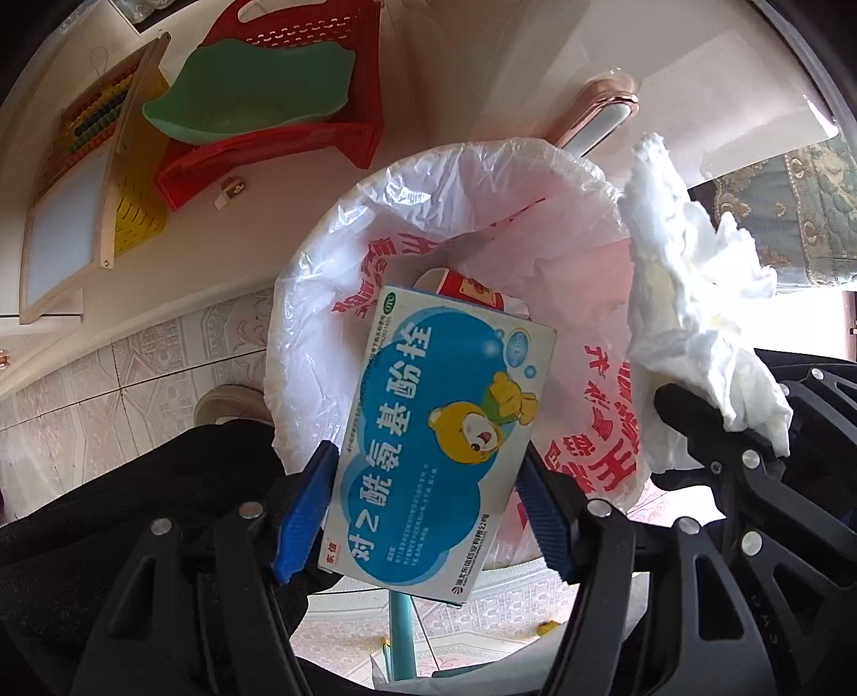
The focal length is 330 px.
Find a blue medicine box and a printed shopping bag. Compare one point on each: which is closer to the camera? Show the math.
Blue medicine box: pixel (428, 427), depth ≈ 10.1 cm
Printed shopping bag: pixel (406, 214), depth ≈ 16.5 cm
Depths: 10.1 < 16.5
Closer to the camera: blue medicine box
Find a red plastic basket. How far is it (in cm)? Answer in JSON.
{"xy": [301, 134], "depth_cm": 18.0}
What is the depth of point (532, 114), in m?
0.129
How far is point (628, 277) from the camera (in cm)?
17.2
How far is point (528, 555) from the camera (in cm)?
17.4
